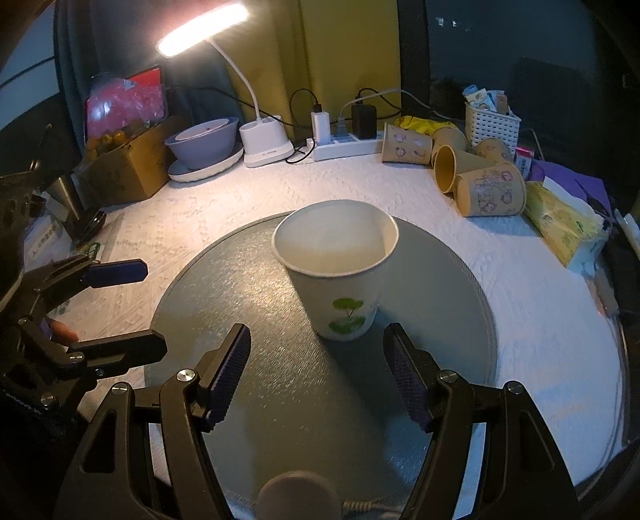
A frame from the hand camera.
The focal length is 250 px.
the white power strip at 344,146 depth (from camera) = 41.9 cm
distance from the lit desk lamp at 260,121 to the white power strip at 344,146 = 18.6 cm
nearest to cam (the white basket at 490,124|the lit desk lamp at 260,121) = the white basket
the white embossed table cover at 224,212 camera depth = 33.5 cm
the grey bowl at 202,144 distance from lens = 39.3 cm
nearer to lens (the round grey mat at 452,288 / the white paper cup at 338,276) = the white paper cup
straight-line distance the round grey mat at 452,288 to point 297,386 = 15.4 cm
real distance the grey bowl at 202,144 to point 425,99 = 46.9 cm
